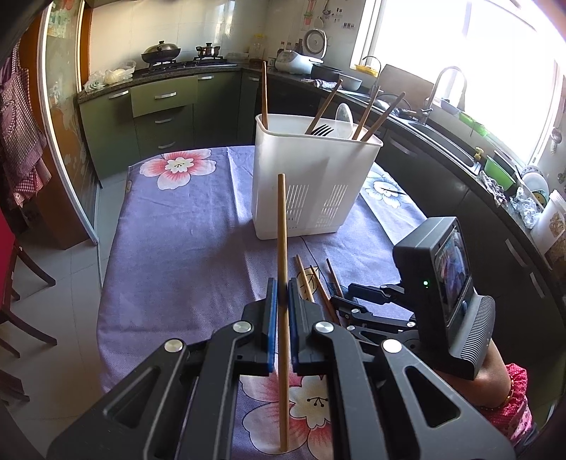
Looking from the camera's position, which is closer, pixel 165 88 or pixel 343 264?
pixel 343 264

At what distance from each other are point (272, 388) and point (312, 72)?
4.926 feet

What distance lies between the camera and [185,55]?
1.324m

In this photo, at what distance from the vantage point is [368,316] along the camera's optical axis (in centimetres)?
18.6

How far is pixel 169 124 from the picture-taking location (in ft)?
4.372

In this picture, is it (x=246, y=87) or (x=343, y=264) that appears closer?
(x=343, y=264)

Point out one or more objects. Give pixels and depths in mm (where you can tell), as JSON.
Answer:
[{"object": "pink sleeve", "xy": [514, 410]}, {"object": "white slotted utensil holder", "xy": [314, 184], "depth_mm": 242}, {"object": "sink", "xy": [439, 141]}, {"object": "light wooden chopstick", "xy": [282, 230], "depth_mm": 145}]

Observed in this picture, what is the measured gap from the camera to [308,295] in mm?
253

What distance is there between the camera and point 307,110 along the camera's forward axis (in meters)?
1.037

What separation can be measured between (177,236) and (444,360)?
328mm

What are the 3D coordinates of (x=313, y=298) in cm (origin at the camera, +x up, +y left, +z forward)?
(-8.0, -3.9, 25.2)

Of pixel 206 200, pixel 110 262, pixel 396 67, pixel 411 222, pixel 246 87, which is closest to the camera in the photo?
pixel 110 262

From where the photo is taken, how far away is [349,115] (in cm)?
24.9

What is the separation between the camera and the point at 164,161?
405mm

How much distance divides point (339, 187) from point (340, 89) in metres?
1.061

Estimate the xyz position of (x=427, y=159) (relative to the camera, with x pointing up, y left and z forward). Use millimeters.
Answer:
(264, -538, 637)

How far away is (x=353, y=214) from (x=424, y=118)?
0.998 m

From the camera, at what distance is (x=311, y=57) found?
3.800 feet
